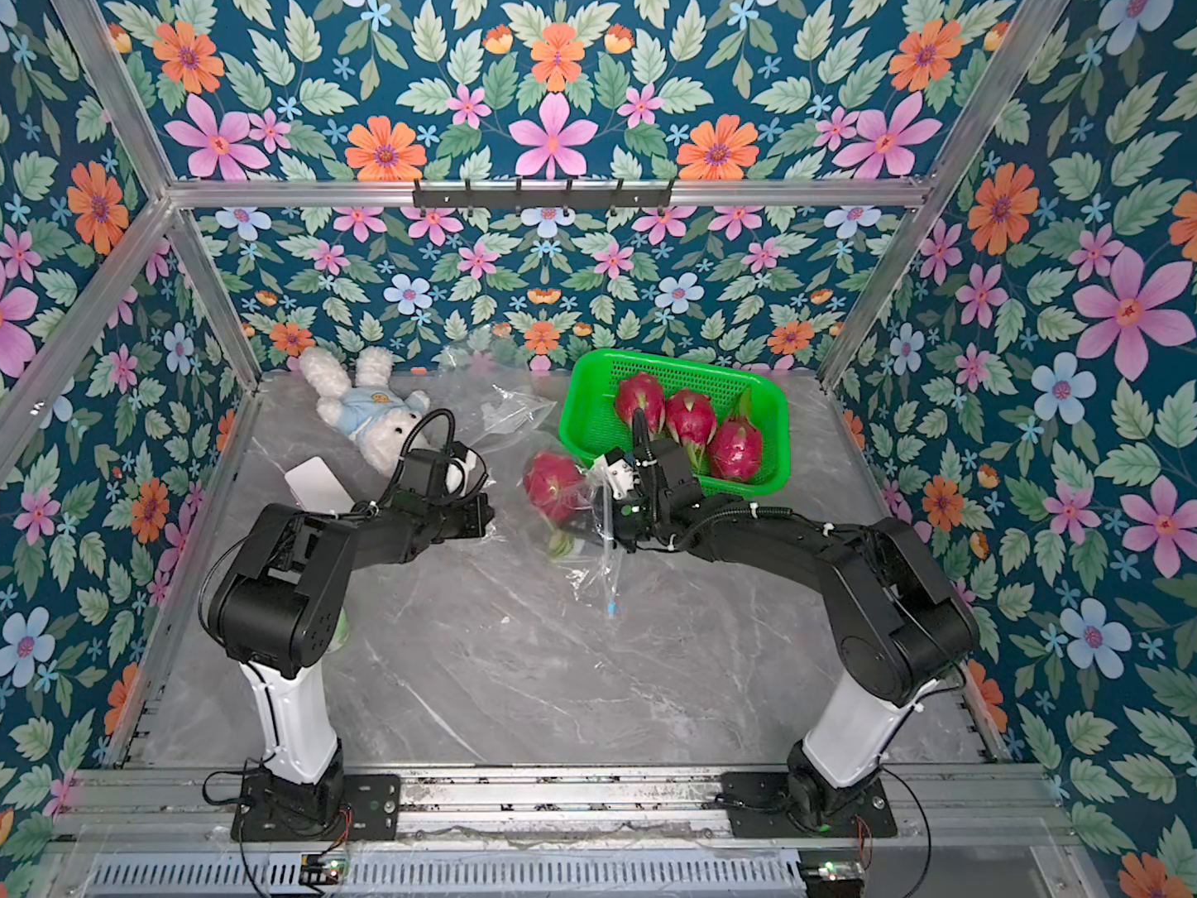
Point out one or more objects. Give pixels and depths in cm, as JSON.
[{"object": "pink dragon fruit in right bag", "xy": [691, 415], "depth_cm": 104.5}, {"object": "black hook rail", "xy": [467, 197], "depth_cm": 92.7}, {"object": "green plastic basket", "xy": [591, 421], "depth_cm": 114.0}]
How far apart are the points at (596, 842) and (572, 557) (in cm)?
35.3
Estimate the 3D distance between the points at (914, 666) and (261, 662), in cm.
54.4
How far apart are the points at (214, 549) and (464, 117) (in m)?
0.777
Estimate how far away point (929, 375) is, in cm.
97.9
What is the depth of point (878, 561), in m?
0.544
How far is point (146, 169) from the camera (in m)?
0.897
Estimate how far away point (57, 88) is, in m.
0.750
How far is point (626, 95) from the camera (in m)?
0.846
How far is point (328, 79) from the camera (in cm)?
82.4
